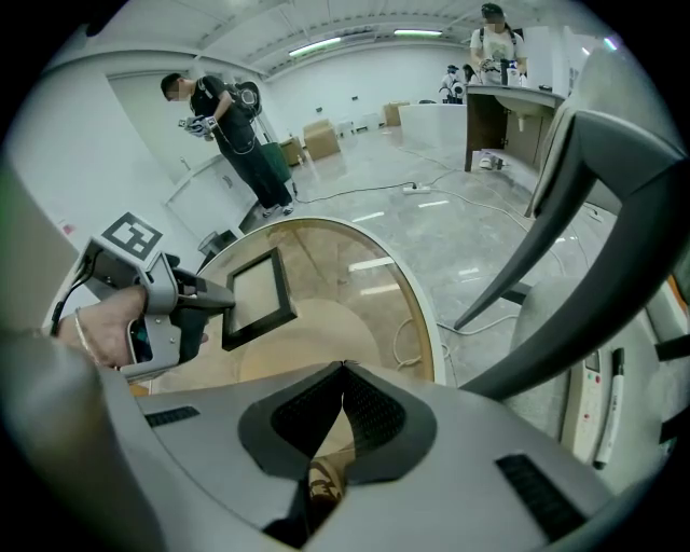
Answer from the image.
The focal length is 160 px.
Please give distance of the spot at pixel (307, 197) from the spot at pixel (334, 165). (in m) 0.979 m
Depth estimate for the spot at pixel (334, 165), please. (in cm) 207.0 cm
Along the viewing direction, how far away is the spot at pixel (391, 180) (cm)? 130.9 cm
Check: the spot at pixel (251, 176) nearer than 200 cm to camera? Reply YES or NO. YES
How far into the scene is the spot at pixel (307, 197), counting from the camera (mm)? 1575 mm
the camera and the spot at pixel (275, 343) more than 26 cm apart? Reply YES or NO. YES
